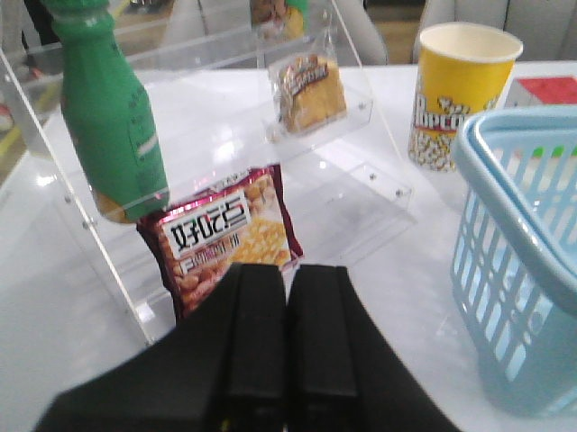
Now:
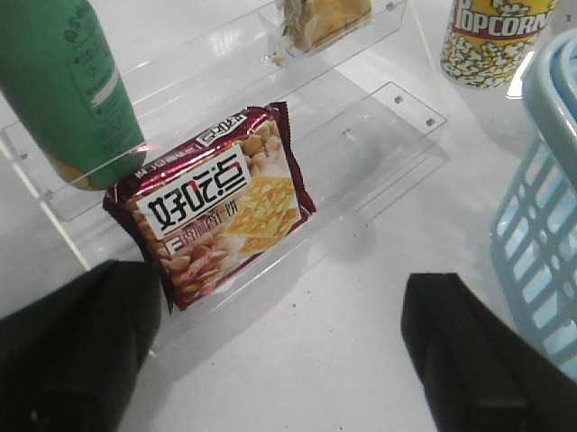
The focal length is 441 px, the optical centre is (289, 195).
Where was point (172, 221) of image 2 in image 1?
[187, 245]
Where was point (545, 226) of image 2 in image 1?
[482, 250]
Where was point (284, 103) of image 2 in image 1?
[278, 166]
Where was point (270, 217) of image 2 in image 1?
[265, 254]
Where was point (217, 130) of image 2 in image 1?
[226, 181]
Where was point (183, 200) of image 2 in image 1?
[197, 228]
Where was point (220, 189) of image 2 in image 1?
[226, 224]
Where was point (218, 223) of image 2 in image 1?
[223, 252]
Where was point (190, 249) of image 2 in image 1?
[199, 271]
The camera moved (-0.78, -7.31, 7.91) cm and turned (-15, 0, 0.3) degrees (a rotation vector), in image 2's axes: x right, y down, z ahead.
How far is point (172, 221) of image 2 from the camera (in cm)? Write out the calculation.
Same point in image 1: (187, 245)
Lens distortion: small
With the camera's turn undone = (187, 245) rotated by (15, 0, -0.3) degrees = (186, 129)
Shift in y = 129 - 221 = -92 px
Pixels from centre = 129 - 195 = -66 px
Depth = (focal length * move down - pixels from centre * move ahead) / shift = (441 * (-7.31) - (-66) * 7.91) / (-92) = (-3223.71 - (-522.06)) / (-92) = -2701.65 / (-92) = 29.4 cm
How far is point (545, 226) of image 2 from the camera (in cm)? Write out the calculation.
Same point in image 1: (482, 250)
Lens distortion: small
With the camera's turn undone = (482, 250) rotated by (15, 0, -0.3) degrees = (482, 133)
Shift in y = 133 - 226 = -93 px
Pixels from centre = 133 - 195 = -62 px
Depth = (focal length * move down - pixels from centre * move ahead) / shift = (441 * (-7.31) - (-62) * 7.91) / (-93) = (-3223.71 - (-490.42)) / (-93) = -2733.29 / (-93) = 29.4 cm
